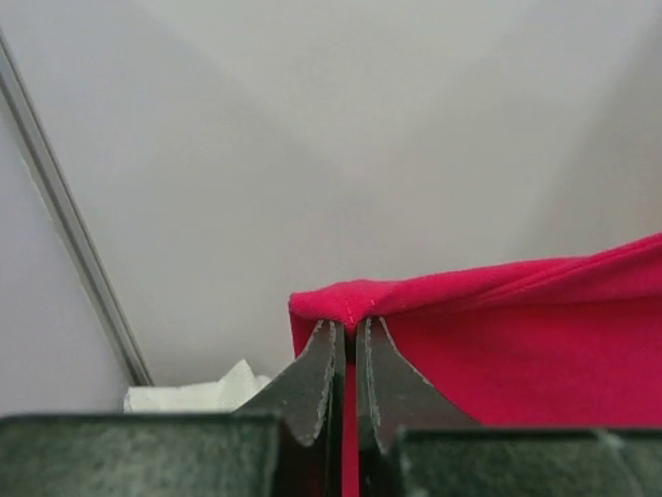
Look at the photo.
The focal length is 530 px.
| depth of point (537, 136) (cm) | 85.8 |
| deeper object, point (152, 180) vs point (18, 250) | point (152, 180) |
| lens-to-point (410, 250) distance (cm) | 91.6 |
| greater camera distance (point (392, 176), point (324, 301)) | point (392, 176) |
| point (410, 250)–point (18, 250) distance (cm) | 58.2 |
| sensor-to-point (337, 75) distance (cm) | 77.3 |
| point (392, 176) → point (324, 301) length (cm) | 72.6 |
